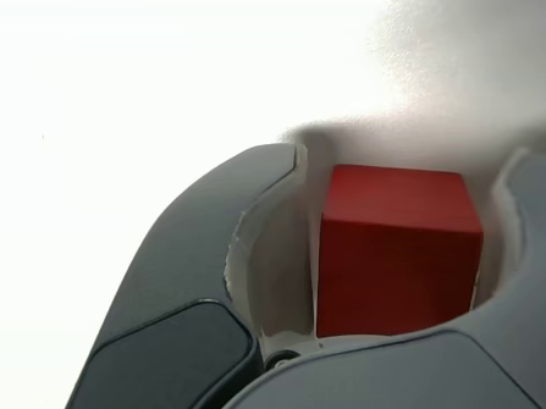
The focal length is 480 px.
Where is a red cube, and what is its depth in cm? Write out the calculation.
Pixel: (400, 228)
Opposite edges: (321, 250), (479, 257)
Size in the image = √((479 - 321)² + (257 - 250)²) = 158 px
Real size ≈ 3.8 cm
Depth = focal length · real size / size in the image = 480 · 3.8 / 158 = 11.5 cm
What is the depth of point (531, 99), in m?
0.14
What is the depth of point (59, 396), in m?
0.23
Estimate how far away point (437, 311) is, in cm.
12.0
